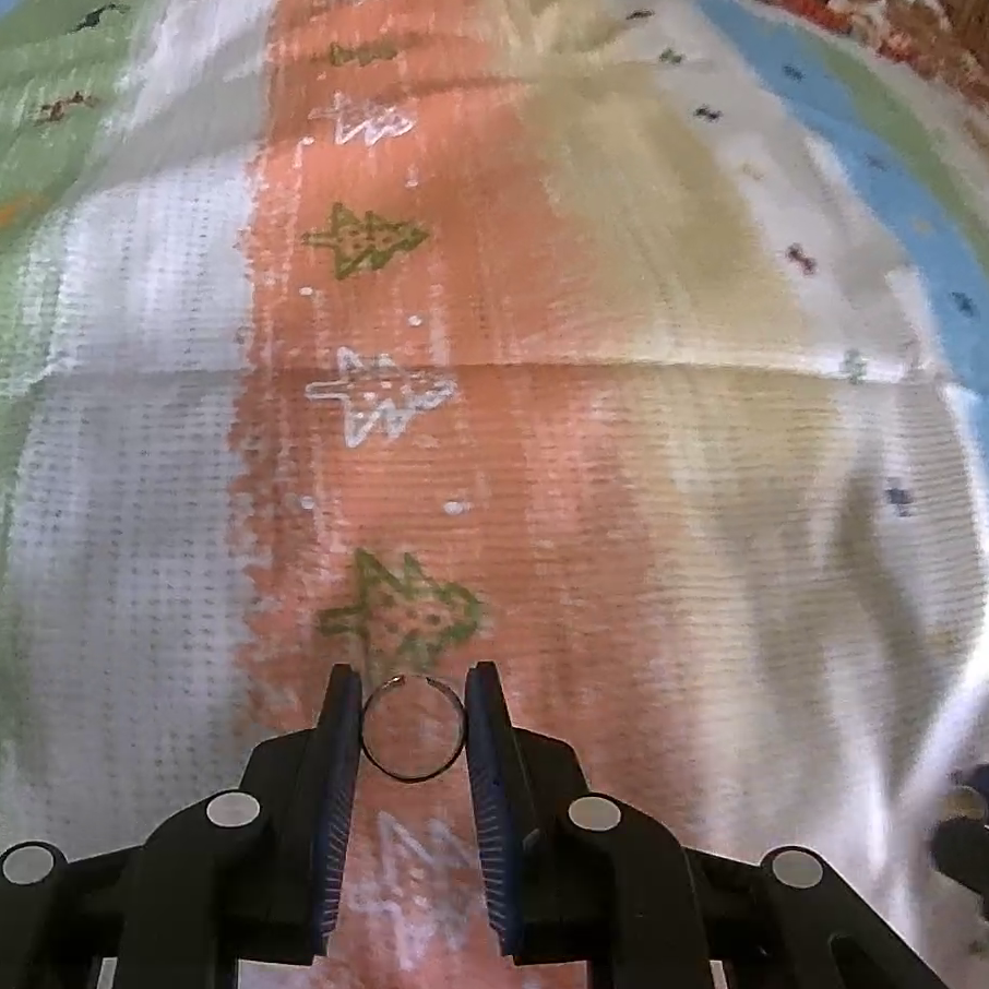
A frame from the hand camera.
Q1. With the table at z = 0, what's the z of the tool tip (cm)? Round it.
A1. 3 centimeters

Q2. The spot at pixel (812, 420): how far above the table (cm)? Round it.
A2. 0 centimeters

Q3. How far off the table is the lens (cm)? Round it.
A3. 16 centimeters

